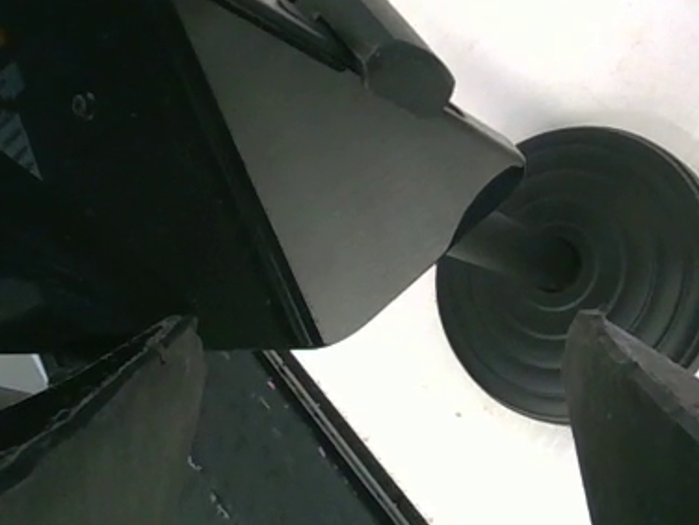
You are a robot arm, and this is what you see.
Input: Is it the case that the spot at pixel 6,36 lies farther from the camera than the spot at pixel 149,397? Yes or no?
Output: No.
Input: Which is the more faraway one, the spot at pixel 56,66 or the spot at pixel 155,293?
Output: The spot at pixel 155,293.
Input: Is the spot at pixel 357,270 or the spot at pixel 251,164 the nearer one?
Output: The spot at pixel 251,164.
Input: I need to know: is the spot at pixel 12,198 over 0.053 meters from the camera? Yes or no?
Output: Yes.
